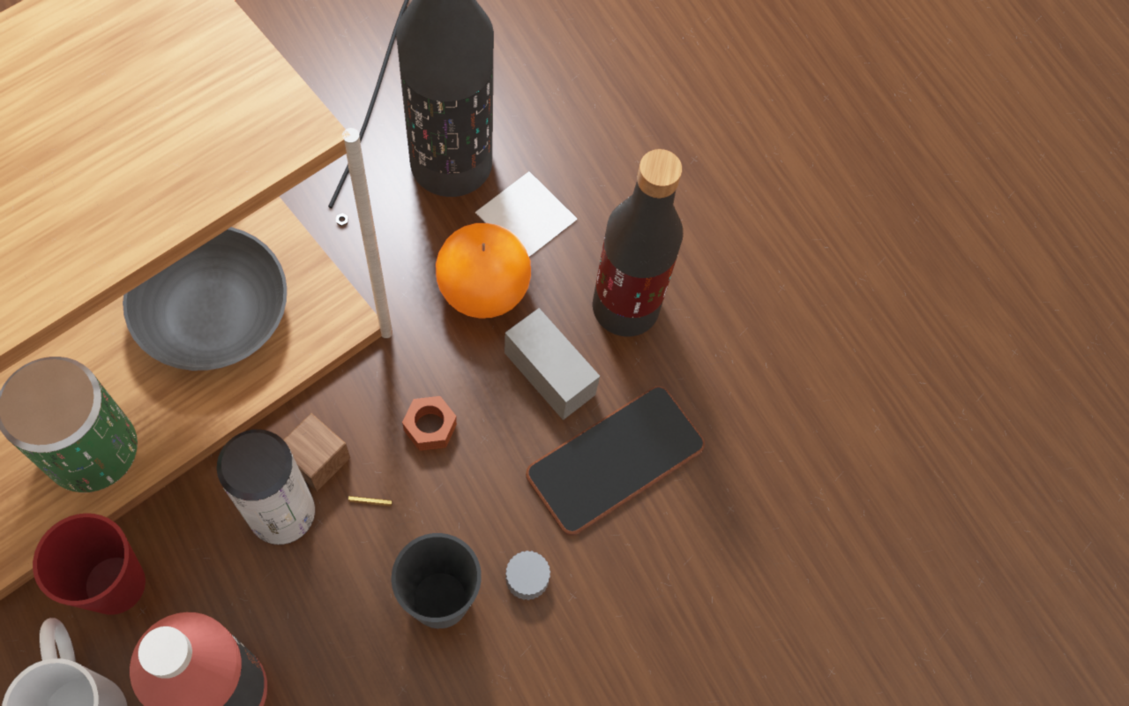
Do you think the cup located at (88, 565) or the bottle located at (195, 665) is closer to the camera?

Looks like the bottle.

Where along the depth axis is the mug located at (61, 677), counting from the camera? Answer in cm.

Approximately 90.6 cm.

Please tell me the depth of pixel (943, 153) as seen from the camera. Answer in cm.

116.3 cm or so.

For this photo, is pixel (3, 0) or pixel (564, 394) closer to the camera?

Going with pixel (564, 394).

